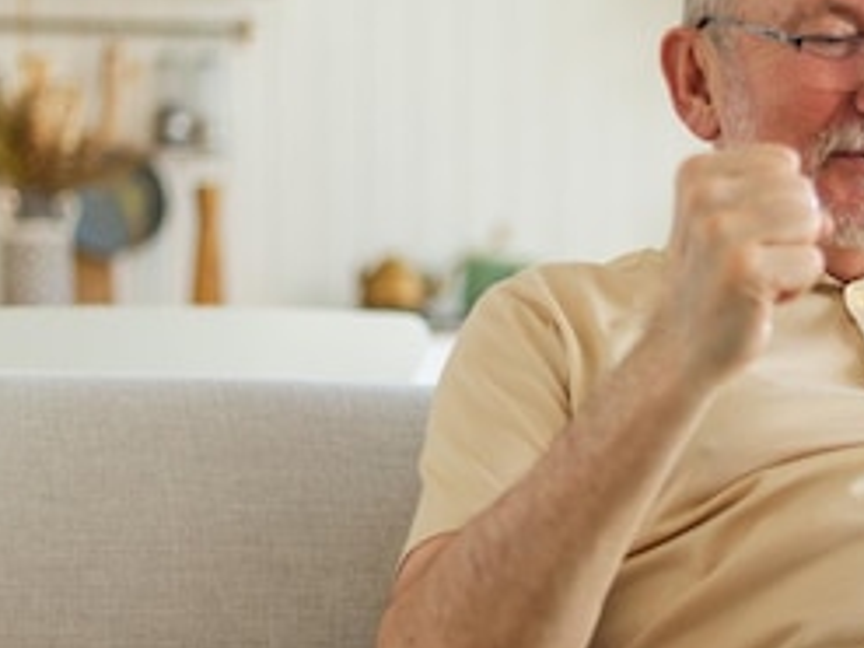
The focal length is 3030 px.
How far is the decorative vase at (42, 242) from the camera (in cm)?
496.9
